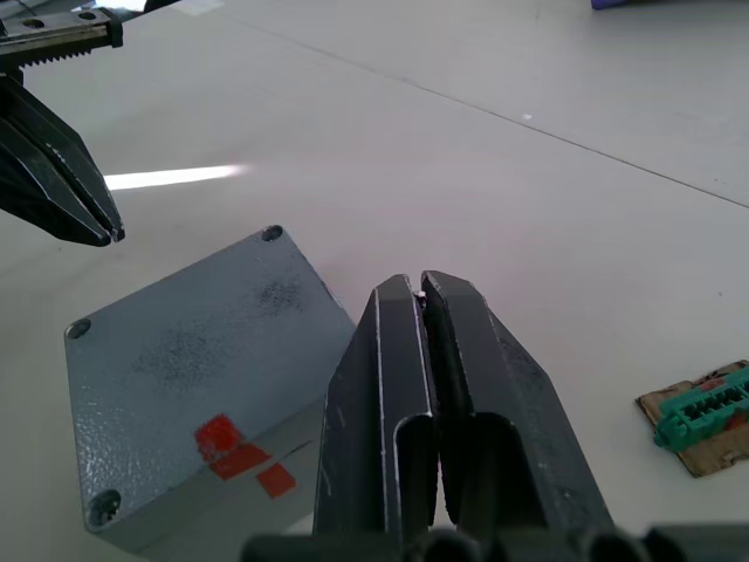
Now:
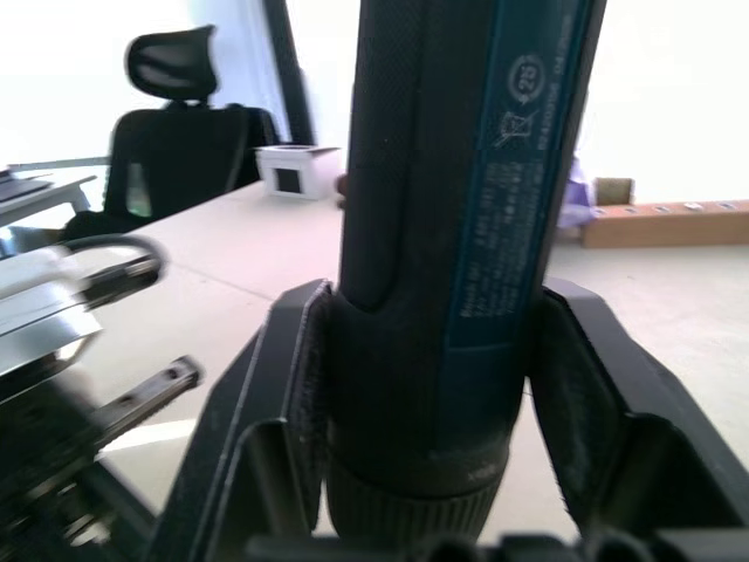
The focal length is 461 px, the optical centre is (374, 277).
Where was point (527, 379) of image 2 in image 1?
on the gripper
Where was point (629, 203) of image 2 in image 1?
out of view
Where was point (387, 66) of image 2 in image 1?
moved
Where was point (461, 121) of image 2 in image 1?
moved
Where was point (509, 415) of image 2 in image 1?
on the gripper
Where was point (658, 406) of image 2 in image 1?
on the gripper
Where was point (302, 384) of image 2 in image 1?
on the gripper
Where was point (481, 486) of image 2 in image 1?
on the gripper
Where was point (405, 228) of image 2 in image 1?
moved
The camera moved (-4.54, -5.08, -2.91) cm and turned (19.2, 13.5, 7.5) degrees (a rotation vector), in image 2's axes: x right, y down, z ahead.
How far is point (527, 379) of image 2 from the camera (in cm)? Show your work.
In image 1: it moves with the camera, so can't triangulate
Depth ≈ 8.4 cm
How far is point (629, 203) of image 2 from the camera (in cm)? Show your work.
In image 1: out of view, so can't triangulate
Depth ≈ 46.8 cm
